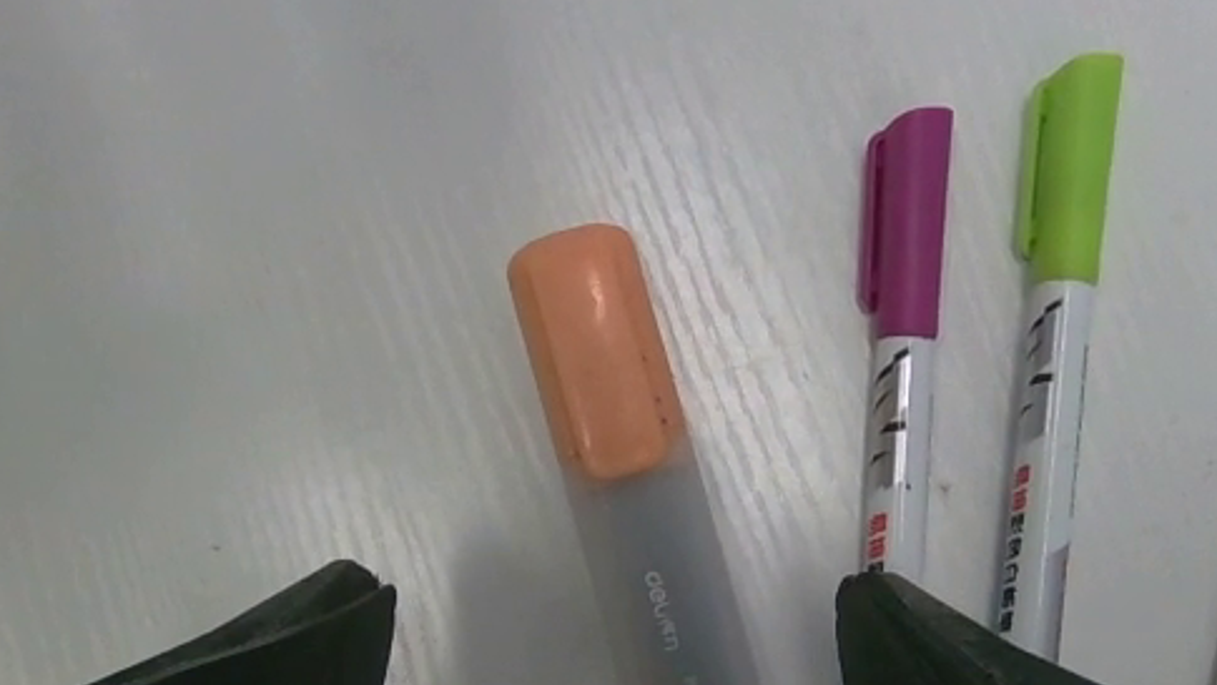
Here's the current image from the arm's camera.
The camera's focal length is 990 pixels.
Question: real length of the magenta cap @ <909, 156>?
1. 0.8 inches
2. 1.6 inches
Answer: 2

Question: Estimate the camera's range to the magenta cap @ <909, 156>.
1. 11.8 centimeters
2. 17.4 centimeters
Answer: 2

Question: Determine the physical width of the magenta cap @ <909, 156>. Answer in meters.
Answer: 0.014 meters.

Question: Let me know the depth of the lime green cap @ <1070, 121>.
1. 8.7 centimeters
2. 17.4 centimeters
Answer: 2

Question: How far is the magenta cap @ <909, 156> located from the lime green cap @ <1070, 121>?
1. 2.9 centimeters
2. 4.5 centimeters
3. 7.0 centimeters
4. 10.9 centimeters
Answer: 1

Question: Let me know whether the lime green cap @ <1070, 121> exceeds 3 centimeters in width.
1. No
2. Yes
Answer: 1

